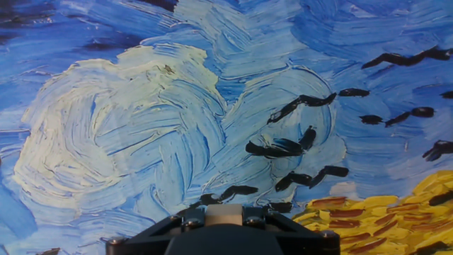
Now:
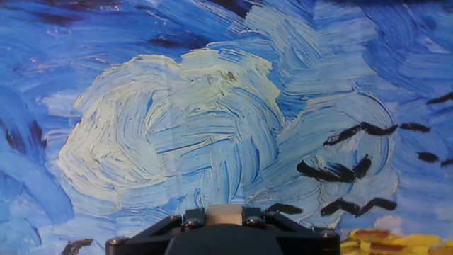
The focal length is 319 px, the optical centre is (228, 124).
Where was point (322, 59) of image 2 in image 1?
[253, 40]
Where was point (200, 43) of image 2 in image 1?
[134, 41]
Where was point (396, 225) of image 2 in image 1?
[351, 190]
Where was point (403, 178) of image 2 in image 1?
[350, 143]
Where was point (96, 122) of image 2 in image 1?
[45, 133]
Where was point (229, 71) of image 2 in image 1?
[166, 65]
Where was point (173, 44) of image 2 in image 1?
[108, 46]
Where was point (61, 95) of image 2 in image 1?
[8, 111]
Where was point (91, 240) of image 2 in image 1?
[58, 249]
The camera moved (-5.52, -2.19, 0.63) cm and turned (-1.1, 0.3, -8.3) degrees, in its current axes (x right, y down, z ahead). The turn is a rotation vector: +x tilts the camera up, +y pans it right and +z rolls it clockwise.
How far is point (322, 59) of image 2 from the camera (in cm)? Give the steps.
Same point in image 1: (253, 40)
Lens distortion: small
Without the rotation = (253, 40) rotated by (1.1, -0.3, 8.3) degrees = (264, 38)
Parallax in x = 264 - 322 = -58 px
Pixels from centre = 264 - 228 = 36 px
Depth = (focal length × move right - pixels from centre × move ahead) / parallax = (319 × (-5.52) - 36 × 0.63) / (-58) = (-1760.88 - 22.68) / (-58) = -1783.56 / (-58) = 30.8 cm
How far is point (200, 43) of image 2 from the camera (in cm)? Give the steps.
Same point in image 1: (134, 41)
Lens distortion: small
Without the rotation = (134, 41) rotated by (1.1, -0.3, 8.3) degrees = (145, 21)
Parallax in x = 145 - 200 = -55 px
Pixels from centre = 145 - 228 = -83 px
Depth = (focal length × move right - pixels from centre × move ahead) / parallax = (319 × (-5.52) - (-83) × 0.63) / (-55) = (-1760.88 - (-52.29)) / (-55) = -1708.59 / (-55) = 31.1 cm
